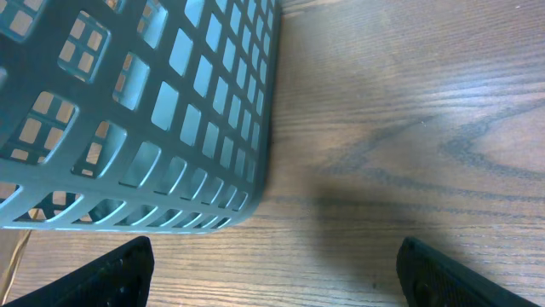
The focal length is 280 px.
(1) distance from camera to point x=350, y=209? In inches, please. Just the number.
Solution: 9.8
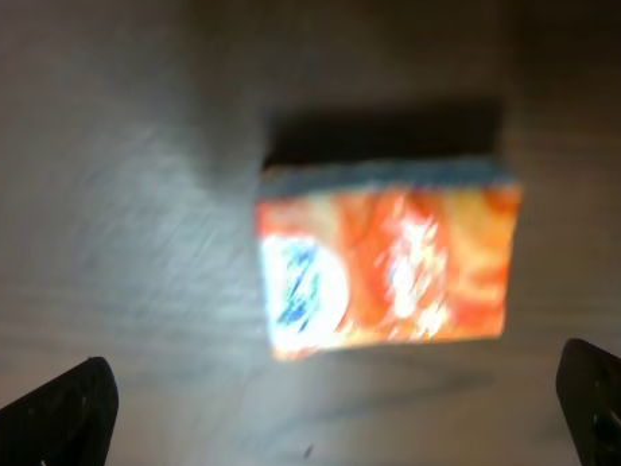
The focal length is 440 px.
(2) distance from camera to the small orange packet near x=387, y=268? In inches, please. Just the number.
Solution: 4.9
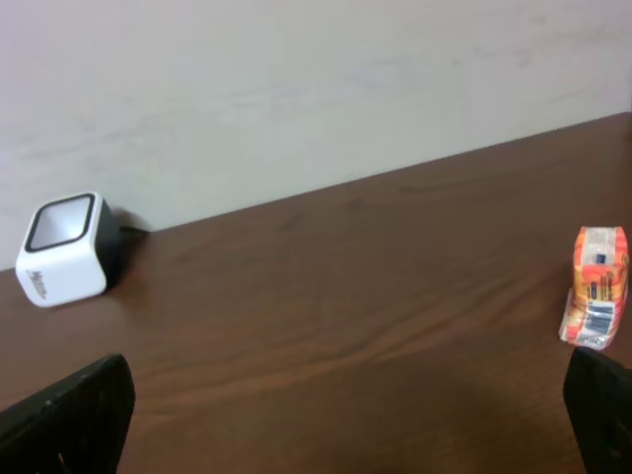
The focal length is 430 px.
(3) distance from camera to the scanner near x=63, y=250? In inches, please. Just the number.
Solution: 18.8
